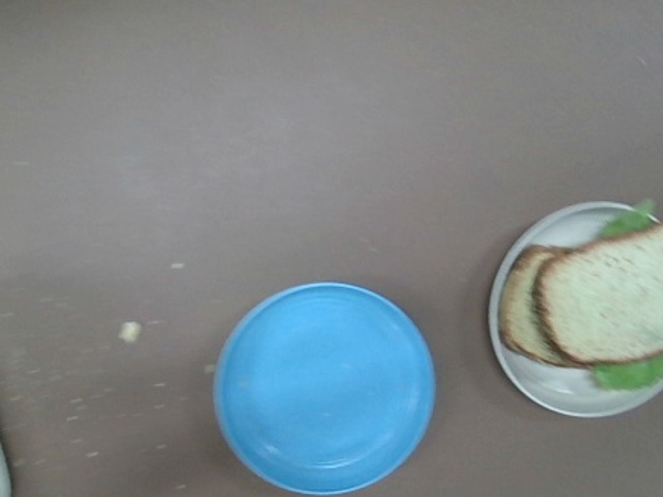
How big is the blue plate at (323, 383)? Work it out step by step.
True size: about 20.0 cm
Opposite edges: (215, 389), (433, 389)
Size in the image = 433 - 215 = 218 px
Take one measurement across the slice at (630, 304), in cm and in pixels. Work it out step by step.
True size: about 10.5 cm
Opposite edges: (612, 238), (646, 357)
Size in the image = sqrt((646 - 612)^2 + (357 - 238)^2) = 124 px
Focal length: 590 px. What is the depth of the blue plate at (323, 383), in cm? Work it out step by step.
Depth = focal length * true size / size in the image = 590 * 20.0 / 218 = 54.1 cm
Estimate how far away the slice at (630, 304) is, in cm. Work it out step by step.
Depth = focal length * true size / size in the image = 590 * 10.5 / 124 = 50.0 cm
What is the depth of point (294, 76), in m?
0.524
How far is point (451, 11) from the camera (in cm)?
52.4
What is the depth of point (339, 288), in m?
0.528
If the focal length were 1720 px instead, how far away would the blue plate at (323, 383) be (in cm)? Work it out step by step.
Depth = focal length * true size / size in the image = 1720 * 20.0 / 218 = 157.8 cm
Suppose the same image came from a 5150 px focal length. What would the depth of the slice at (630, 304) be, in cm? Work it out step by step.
Depth = focal length * true size / size in the image = 5150 * 10.5 / 124 = 436.1 cm
